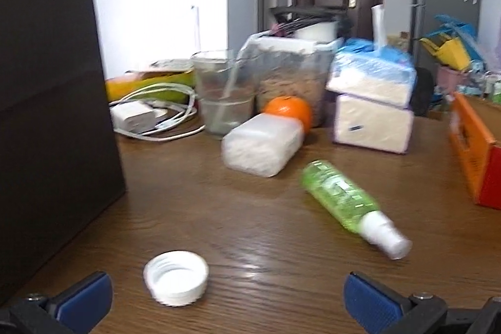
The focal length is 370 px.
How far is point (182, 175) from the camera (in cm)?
38.5
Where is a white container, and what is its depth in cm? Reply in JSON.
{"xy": [259, 147], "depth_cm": 37.1}
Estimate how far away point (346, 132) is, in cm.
44.3
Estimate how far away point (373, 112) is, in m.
0.419
